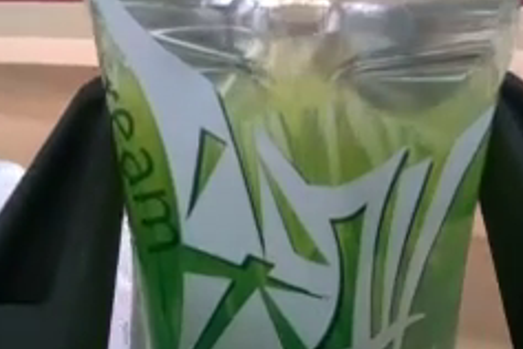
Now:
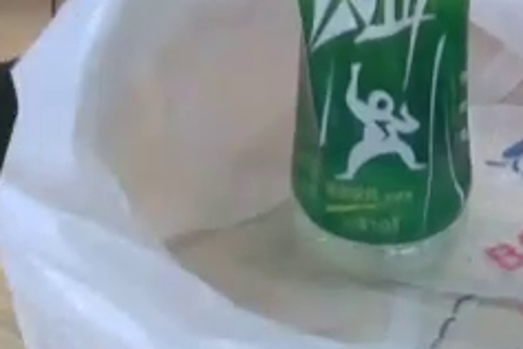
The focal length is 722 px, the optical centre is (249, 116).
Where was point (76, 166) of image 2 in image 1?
out of view
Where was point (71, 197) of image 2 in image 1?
out of view
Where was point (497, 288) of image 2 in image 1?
out of view
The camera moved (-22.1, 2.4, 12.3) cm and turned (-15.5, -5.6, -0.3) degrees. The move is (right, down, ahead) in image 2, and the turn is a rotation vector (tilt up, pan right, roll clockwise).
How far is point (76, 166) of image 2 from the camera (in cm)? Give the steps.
In image 1: out of view, so can't triangulate
Estimated depth ≈ 20.2 cm
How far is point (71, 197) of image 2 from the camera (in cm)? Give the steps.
In image 1: out of view, so can't triangulate
Estimated depth ≈ 19.7 cm
